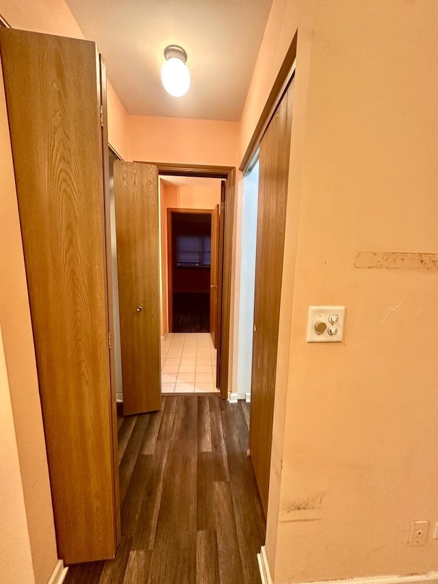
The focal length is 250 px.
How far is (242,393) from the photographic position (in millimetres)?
2553

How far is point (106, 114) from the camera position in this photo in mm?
1049

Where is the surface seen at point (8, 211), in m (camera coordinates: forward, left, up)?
(0.87, 0.74, 0.28)

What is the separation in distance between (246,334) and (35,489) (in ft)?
5.98

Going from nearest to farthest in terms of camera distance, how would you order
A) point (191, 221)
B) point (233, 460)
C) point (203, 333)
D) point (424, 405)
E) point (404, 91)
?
point (404, 91)
point (424, 405)
point (233, 460)
point (203, 333)
point (191, 221)

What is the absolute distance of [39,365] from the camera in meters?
1.01

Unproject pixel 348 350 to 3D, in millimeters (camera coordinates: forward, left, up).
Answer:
(880, -459, -209)

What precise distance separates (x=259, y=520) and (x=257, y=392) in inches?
26.2

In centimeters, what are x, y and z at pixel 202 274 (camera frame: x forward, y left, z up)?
(783, 51, 54)

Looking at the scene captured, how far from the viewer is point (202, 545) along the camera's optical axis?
126 centimetres

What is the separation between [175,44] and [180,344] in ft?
11.4

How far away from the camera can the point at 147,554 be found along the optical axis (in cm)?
121

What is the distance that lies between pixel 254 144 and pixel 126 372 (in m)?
2.10

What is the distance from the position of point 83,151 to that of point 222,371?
85.5 inches

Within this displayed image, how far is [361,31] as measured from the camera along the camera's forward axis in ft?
2.37

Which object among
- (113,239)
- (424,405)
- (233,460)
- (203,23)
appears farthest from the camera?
(113,239)

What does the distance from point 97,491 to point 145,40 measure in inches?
94.0

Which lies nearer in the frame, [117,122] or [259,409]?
[259,409]

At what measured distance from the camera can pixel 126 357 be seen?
2.18 m

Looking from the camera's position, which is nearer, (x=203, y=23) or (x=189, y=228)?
(x=203, y=23)

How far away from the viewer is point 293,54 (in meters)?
0.92

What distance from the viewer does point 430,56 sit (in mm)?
749
